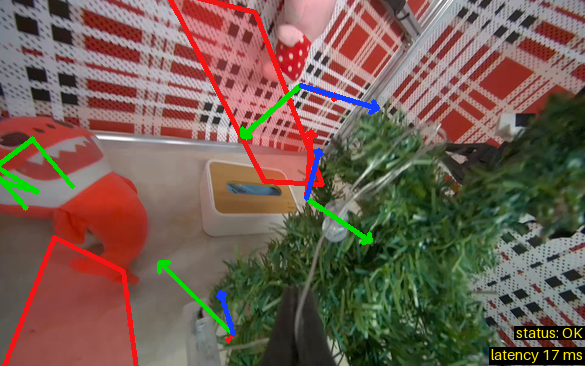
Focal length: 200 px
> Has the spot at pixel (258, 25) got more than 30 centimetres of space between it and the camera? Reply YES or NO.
YES
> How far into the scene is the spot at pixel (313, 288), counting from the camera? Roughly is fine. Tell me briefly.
Depth: 13 centimetres.
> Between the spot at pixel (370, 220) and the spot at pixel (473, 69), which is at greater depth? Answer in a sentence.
The spot at pixel (473, 69), it's more distant.
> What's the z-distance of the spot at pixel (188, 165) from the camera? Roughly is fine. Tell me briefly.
Looks like 43 centimetres.
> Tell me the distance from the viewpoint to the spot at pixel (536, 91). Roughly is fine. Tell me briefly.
47 centimetres from the camera.
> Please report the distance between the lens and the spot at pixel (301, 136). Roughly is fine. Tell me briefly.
74 centimetres, roughly.
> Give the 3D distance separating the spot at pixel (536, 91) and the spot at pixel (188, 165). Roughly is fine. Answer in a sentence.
It comes to 80 centimetres.
